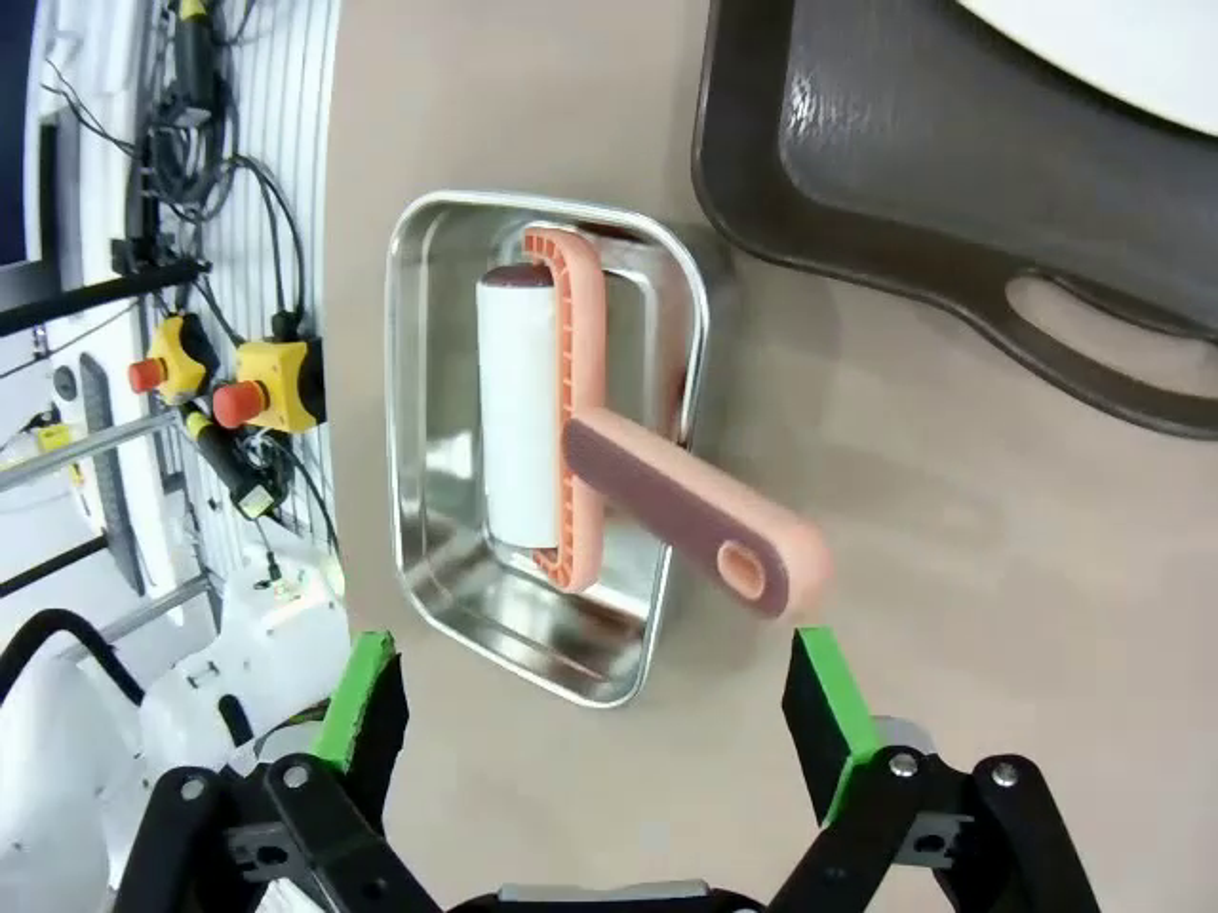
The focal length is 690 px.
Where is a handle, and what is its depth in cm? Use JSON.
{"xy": [746, 541], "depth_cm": 15.1}
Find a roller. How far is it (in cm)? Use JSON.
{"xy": [560, 455], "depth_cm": 24.1}
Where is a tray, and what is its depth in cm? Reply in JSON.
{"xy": [889, 147], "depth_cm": 18.8}
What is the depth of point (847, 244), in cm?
19.4
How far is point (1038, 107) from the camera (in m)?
0.160
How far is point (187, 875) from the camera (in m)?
0.067
